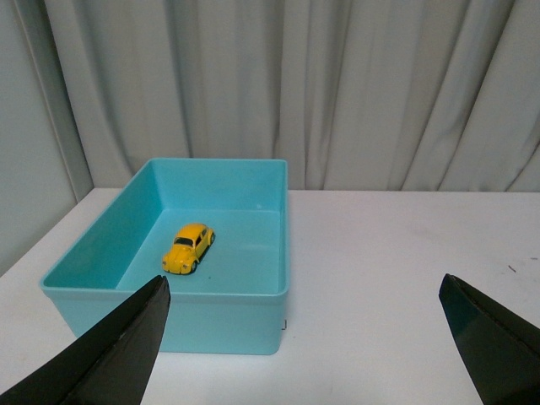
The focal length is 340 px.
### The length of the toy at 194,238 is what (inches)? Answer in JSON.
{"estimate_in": 3.2}

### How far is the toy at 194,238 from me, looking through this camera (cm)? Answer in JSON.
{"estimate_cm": 47.1}

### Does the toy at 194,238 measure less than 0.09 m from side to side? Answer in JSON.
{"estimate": true}

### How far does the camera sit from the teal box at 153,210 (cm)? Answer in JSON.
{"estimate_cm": 57.5}

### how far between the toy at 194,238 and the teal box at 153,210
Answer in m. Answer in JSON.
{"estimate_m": 0.145}

